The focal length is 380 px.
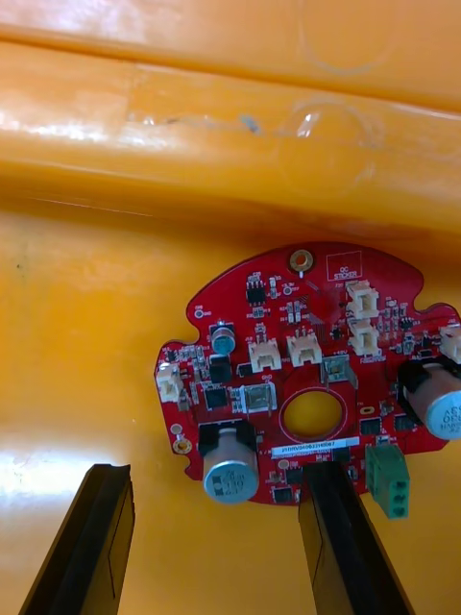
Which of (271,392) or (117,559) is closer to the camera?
(117,559)

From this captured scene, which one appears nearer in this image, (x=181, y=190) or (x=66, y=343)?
(x=181, y=190)

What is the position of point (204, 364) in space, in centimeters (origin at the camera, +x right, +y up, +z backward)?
(-0.5, -1.9, -11.1)

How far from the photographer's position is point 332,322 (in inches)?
4.22

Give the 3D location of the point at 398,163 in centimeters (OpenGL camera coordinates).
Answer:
(2.3, 1.7, -4.9)

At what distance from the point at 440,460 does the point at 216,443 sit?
0.256 ft

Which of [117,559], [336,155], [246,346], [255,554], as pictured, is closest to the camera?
[336,155]

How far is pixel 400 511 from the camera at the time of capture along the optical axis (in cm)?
11.4

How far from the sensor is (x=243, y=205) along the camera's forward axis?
56 millimetres

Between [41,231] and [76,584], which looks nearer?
[76,584]

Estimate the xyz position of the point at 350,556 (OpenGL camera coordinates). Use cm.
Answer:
(2.5, -5.0, -7.2)

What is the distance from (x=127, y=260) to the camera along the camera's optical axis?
0.115m

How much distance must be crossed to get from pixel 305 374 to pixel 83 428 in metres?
0.076

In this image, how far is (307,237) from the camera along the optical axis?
10.5 cm

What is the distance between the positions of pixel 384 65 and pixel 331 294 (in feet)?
0.216

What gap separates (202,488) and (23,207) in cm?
10.9

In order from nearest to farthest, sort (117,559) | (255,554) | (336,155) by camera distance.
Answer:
(336,155) → (117,559) → (255,554)

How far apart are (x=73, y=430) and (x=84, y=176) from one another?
10.3 centimetres

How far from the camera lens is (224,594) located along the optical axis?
0.460 ft

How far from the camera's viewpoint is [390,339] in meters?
0.109

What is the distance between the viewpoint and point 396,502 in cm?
11.2

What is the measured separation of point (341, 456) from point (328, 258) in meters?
0.067

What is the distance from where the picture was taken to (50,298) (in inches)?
4.65
